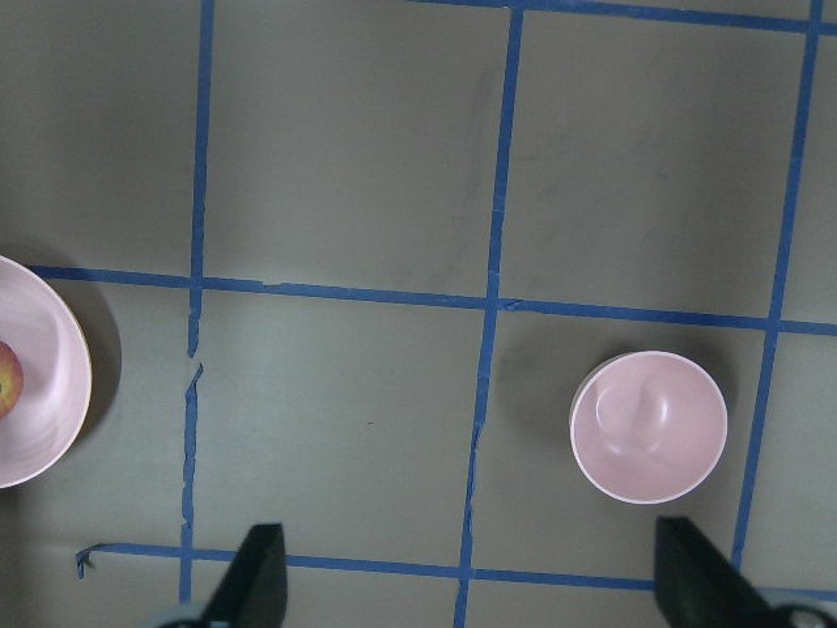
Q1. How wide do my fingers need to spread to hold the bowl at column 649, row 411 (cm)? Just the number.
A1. 12.0

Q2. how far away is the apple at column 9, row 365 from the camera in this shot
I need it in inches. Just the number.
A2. 18.7

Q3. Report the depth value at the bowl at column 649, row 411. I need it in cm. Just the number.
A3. 51.0

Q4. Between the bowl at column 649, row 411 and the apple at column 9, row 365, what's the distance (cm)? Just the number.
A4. 51.7

